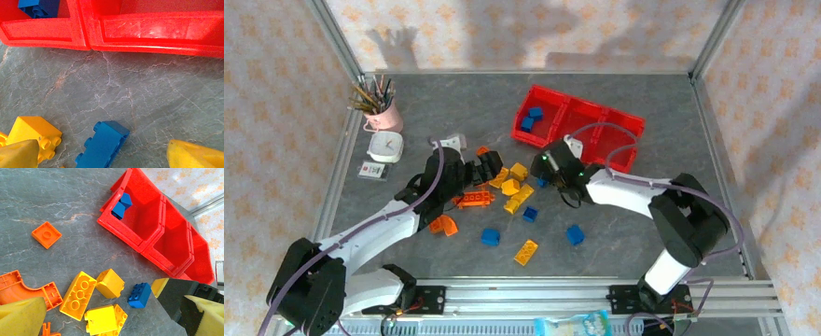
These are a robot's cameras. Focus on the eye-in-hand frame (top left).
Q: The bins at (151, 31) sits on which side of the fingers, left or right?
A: Right.
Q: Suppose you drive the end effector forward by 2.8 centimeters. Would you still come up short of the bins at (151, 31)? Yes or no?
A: Yes.
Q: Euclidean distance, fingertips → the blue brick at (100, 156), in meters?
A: About 0.03 meters.
